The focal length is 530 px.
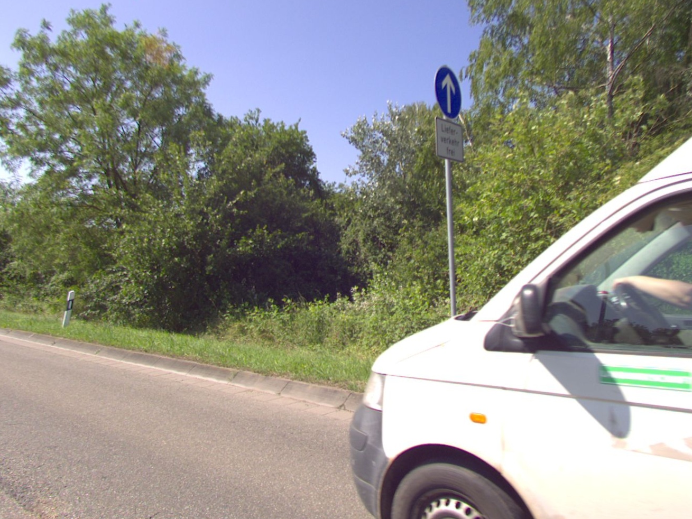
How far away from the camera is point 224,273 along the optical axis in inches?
571

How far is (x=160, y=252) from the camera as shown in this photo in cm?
1318

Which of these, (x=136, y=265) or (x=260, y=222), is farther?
(x=260, y=222)

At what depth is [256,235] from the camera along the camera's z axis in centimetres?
1710

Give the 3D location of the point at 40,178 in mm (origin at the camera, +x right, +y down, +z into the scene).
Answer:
(-11022, -2821, 18759)

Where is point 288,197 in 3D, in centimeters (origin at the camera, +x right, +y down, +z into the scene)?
(-218, -223, 1947)

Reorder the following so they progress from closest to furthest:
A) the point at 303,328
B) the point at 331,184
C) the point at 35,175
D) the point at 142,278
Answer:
the point at 303,328, the point at 142,278, the point at 35,175, the point at 331,184

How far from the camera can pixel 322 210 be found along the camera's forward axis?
20767mm

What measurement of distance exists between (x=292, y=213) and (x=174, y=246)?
782 centimetres

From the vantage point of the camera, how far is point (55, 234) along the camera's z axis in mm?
18224

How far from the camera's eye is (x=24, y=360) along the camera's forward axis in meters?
9.25

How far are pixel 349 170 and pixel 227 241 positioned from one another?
828 centimetres

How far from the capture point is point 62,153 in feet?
52.4

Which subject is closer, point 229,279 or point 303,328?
point 303,328

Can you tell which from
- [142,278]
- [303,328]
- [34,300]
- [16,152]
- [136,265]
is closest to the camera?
[303,328]

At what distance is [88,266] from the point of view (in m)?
20.6

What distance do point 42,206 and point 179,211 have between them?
16.1ft

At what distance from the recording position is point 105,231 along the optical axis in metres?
20.2

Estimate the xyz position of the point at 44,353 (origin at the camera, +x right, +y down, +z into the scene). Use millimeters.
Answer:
(-5874, 1770, 10078)

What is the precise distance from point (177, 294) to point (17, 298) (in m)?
15.0

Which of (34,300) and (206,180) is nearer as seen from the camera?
(206,180)

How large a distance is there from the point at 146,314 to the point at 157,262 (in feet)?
4.86

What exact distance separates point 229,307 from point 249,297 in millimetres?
1317
